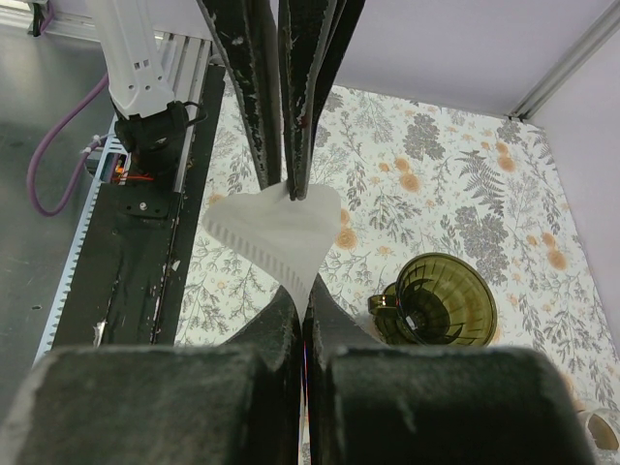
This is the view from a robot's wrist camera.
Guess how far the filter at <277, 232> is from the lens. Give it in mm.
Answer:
Estimated at 125 mm.
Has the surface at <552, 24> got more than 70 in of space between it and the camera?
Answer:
No
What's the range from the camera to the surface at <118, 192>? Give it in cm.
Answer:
About 56.4 cm.
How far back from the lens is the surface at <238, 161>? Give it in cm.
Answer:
About 64.1 cm from the camera.
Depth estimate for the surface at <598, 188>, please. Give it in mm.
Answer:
The camera is 702 mm from the surface at <598, 188>.
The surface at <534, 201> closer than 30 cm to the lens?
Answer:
No
